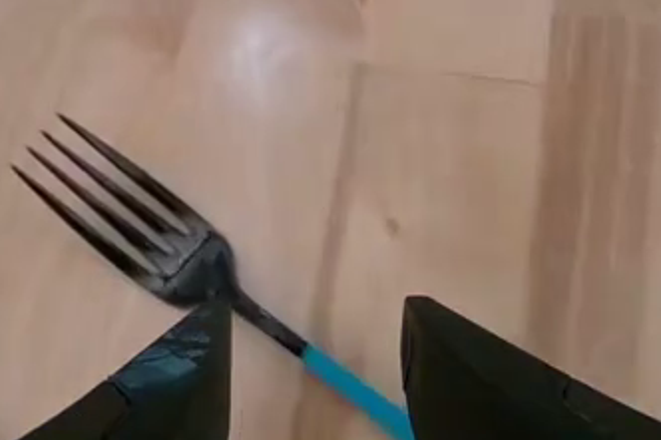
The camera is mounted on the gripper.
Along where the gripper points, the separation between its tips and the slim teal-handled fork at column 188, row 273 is 5 cm.
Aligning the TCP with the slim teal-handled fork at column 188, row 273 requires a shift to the left.
